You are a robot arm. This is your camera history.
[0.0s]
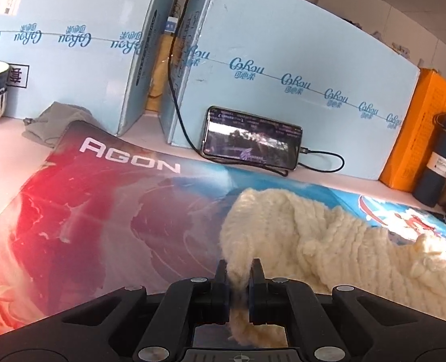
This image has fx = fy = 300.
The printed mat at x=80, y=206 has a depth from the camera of 22.8 centimeters.
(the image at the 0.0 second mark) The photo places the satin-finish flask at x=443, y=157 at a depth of 51.2 centimeters.
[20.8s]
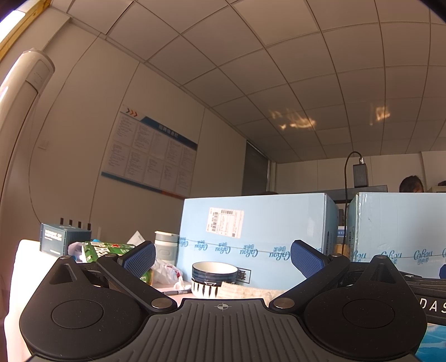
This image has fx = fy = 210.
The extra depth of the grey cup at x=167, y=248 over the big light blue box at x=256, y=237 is 14.0 centimeters.
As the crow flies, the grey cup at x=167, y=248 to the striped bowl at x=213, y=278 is 26.0 centimeters.
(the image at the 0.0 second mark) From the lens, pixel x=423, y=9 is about 290.4 centimeters away.
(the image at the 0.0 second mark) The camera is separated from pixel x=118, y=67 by 36.4 centimeters.
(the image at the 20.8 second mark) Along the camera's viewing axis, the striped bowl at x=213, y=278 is 41.7 centimeters out.
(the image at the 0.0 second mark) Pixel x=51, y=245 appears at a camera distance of 17.8 centimeters.
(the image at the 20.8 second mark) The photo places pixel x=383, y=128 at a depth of 235.0 centimeters.
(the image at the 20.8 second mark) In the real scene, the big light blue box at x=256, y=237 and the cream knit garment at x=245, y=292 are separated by 14.5 centimeters, point to point.
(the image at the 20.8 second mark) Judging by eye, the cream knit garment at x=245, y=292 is 37.4 centimeters from the camera.
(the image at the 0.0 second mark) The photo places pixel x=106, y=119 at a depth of 38.9 centimeters.
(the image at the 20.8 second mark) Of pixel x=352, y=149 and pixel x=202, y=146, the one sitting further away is pixel x=352, y=149.
